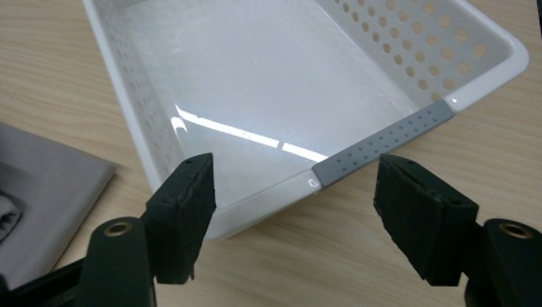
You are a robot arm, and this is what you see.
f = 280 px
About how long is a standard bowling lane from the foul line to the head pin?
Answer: It is 60 feet, or about 18.3 metres, from the foul line to the head pin.
Range to the point at (284, 56)? Answer in cm. Number only.
Answer: 26.4
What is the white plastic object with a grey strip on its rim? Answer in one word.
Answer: Basket
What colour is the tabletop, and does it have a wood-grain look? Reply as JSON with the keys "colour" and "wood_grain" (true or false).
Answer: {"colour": "light brown", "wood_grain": true}
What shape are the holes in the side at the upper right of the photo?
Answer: They are round.
What's the distance from my viewpoint to the basket at (129, 91)? Answer in cm. Number only.
Answer: 14.7
Determine whether the point at (311, 202) or the point at (280, 49) is closer to the camera.
Answer: point at (311, 202)
